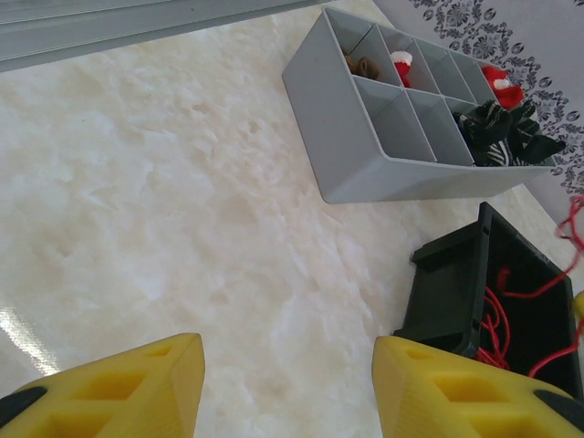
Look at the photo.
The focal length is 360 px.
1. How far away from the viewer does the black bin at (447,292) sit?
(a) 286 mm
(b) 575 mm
a
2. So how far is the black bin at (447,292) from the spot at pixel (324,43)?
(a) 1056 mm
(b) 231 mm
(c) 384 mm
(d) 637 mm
b
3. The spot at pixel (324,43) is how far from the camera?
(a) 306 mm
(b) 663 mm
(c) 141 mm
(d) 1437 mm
a
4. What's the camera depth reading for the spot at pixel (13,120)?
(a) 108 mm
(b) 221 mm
b
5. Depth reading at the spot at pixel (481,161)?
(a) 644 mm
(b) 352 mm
b
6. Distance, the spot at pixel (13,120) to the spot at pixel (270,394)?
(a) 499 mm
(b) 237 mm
b
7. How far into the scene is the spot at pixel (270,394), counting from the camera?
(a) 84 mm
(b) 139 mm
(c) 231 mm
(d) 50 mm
c
